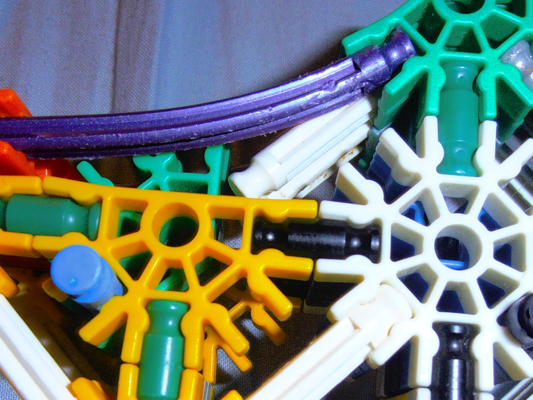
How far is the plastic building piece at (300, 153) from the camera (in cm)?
10.0
